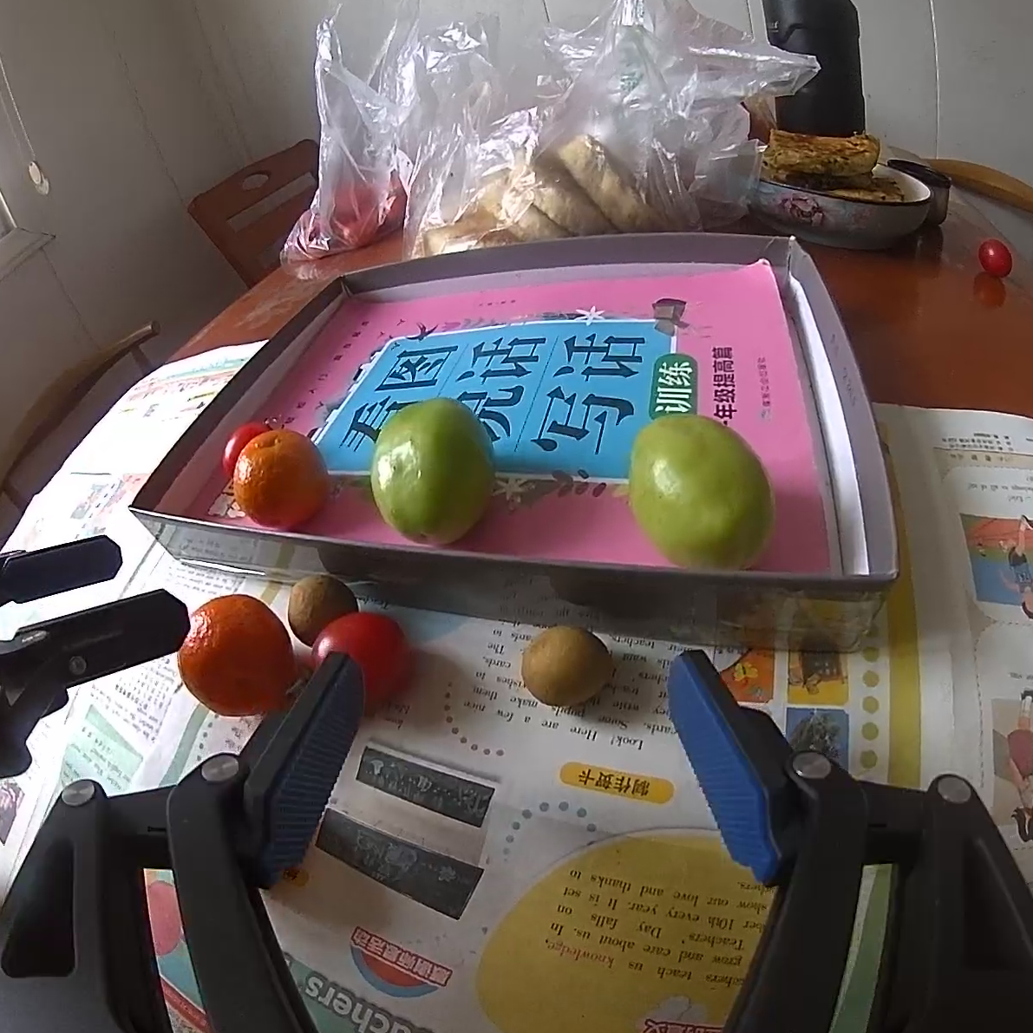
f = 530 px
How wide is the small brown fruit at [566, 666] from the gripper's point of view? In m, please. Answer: My estimate is 0.023 meters.
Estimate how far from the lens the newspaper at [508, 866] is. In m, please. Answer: The depth is 0.120 meters.
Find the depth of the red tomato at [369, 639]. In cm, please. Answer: Depth: 15.1 centimeters.
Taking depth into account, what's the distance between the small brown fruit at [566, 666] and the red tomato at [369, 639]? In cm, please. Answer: Around 5.9 centimeters.
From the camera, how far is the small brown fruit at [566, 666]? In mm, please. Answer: I'd say 136 millimeters.
